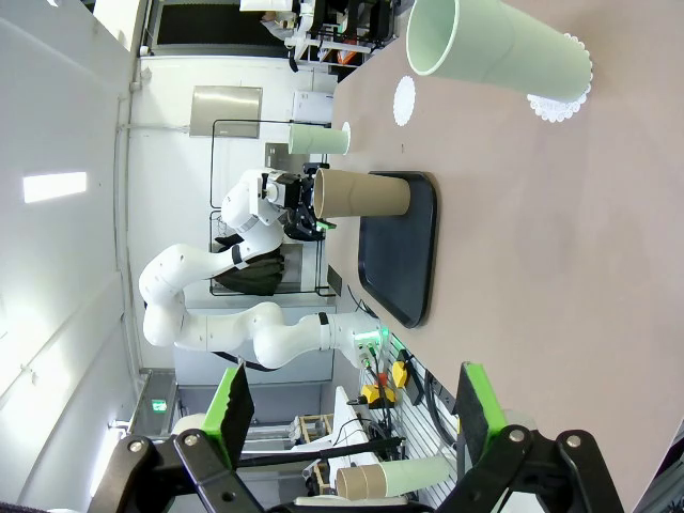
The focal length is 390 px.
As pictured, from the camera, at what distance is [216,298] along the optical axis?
172.45 inches

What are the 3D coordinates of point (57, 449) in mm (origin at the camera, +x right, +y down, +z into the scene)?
(-2136, 1364, 2066)

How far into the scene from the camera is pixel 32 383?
1873 millimetres

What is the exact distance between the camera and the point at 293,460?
77.7 cm

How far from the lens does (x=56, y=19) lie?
176.2 centimetres

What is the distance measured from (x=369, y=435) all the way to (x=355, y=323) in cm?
37.0

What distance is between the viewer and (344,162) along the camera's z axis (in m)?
1.073

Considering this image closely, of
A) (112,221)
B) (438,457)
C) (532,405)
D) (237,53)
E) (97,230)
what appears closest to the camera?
(532,405)

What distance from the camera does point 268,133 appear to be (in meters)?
4.304

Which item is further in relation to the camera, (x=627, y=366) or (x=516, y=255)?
(x=516, y=255)

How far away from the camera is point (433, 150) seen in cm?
58.0

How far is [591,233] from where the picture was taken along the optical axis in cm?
29.7

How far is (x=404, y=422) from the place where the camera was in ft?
3.339

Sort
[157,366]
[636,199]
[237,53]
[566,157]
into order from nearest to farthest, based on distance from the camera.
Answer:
[636,199], [566,157], [237,53], [157,366]

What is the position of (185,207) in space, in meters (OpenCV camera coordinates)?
(-1.879, -0.696, 4.286)

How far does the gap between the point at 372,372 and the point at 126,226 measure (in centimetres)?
414.9

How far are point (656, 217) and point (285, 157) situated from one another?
4441mm

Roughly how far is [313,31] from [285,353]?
2.642 metres

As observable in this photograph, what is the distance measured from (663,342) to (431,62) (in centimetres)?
29.4

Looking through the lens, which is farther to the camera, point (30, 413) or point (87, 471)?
point (87, 471)

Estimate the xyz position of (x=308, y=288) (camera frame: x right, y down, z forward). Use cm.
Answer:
(-45.8, 27.9, 498.1)

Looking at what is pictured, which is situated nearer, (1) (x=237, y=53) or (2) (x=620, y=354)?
(2) (x=620, y=354)

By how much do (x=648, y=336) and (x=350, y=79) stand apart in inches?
39.18
